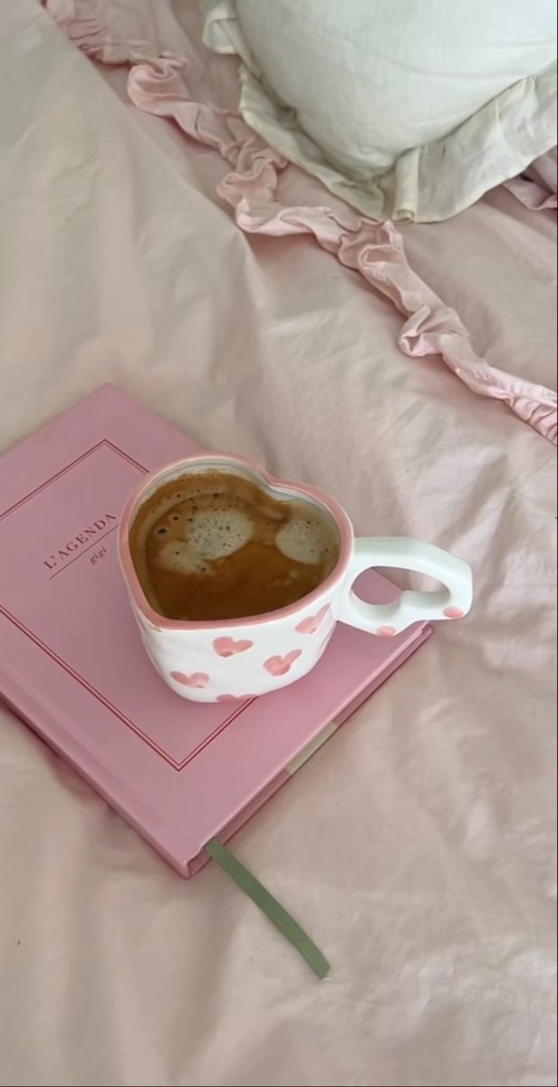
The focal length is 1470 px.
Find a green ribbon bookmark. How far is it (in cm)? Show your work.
Pixel: (269, 907)
Edge pixels: (210, 841), (329, 972)
Size in pixels = √((329 − 210)² + (972 − 841)²) = 177 px
Physical size ≈ 7.2 cm
Distance from the camera = focal length × physical size ÷ size in pixels = 1470 × 7.2 ÷ 177 = 59.8 cm
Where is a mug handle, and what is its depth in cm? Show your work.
Pixel: (407, 599)
Edge pixels: (345, 591), (471, 580)
Size in pixels = √((471 − 345)² + (591 − 580)²) = 126 px
Physical size ≈ 5.2 cm
Distance from the camera = focal length × physical size ÷ size in pixels = 1470 × 5.2 ÷ 126 = 60.7 cm
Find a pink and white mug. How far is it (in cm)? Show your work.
Pixel: (298, 623)
Edge pixels: (139, 623), (467, 574)
Size in pixels = √((467 − 139)² + (623 − 574)²) = 332 px
Physical size ≈ 13.7 cm
Distance from the camera = focal length × physical size ÷ size in pixels = 1470 × 13.7 ÷ 332 = 60.7 cm
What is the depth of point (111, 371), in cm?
78.6
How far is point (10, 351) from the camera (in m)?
0.772
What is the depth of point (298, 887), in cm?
60.7
